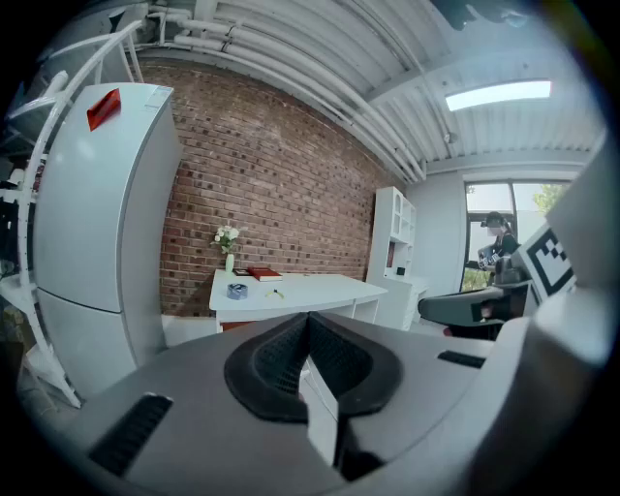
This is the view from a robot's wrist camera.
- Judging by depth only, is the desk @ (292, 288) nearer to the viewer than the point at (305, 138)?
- yes
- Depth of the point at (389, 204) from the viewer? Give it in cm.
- About 172.2 cm from the camera.
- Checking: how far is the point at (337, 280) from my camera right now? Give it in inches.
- Estimated at 50.0 in.
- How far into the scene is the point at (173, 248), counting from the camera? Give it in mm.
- Looks like 771 mm.
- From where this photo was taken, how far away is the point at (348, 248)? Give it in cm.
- The depth is 171.6 cm.
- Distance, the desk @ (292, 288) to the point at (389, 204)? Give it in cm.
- Around 164.0 cm, point to point.
